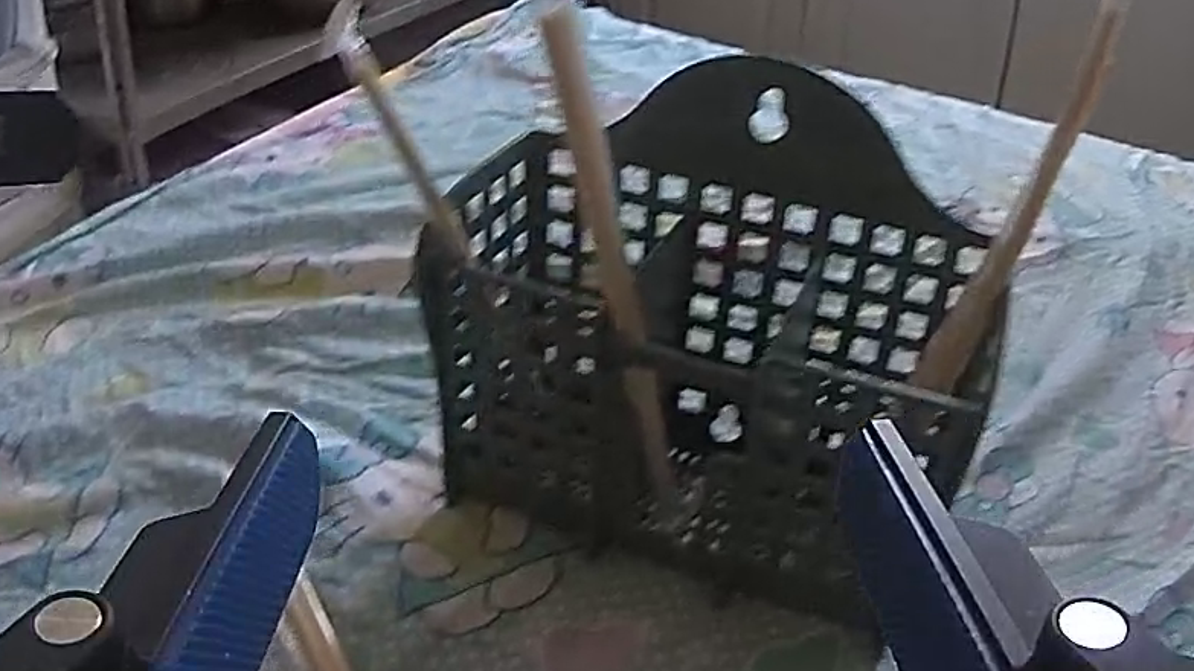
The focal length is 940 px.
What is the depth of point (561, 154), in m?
0.343
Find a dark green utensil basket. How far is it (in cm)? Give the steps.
Pixel: (795, 261)
Opposite edges: (629, 546), (794, 65)
Apparent span = sqrt((794 - 629)^2 + (546 - 65)^2) = 509 px
Real span ≈ 17.2 cm
Depth = focal length * real span / apparent span = 940 * 17.2 / 509 = 31.8 cm
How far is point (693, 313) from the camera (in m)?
0.341
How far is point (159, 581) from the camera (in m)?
0.080
